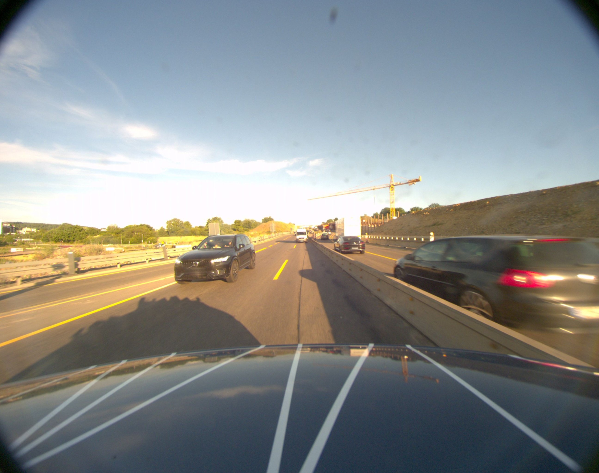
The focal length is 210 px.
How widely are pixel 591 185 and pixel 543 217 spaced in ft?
12.0

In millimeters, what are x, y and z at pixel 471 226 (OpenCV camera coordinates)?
(17365, -1296, 21431)

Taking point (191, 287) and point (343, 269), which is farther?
point (343, 269)

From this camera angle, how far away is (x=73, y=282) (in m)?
9.58

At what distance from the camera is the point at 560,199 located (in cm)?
1645

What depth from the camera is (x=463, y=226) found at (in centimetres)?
2256

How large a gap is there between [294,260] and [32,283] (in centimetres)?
1259

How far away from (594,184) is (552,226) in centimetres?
499

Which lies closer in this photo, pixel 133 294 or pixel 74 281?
pixel 133 294

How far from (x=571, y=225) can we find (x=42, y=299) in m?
26.9

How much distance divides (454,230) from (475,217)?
7.75 feet

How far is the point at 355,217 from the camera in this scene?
98.8 feet

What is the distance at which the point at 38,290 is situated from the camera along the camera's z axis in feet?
26.8

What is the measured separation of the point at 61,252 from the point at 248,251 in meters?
15.0

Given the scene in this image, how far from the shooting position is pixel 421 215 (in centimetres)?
3420

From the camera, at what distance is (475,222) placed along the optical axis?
70.9 feet

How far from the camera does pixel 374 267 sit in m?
10.3

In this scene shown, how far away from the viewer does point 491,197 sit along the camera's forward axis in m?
24.5

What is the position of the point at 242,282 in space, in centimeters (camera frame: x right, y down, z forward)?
(-223, 167, 806)

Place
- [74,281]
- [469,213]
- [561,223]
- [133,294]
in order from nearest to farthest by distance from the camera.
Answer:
1. [133,294]
2. [74,281]
3. [561,223]
4. [469,213]

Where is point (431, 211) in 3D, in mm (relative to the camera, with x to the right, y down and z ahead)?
(20740, -4273, 33277)

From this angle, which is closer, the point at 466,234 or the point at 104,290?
the point at 104,290

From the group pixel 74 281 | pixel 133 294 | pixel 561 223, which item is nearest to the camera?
pixel 133 294
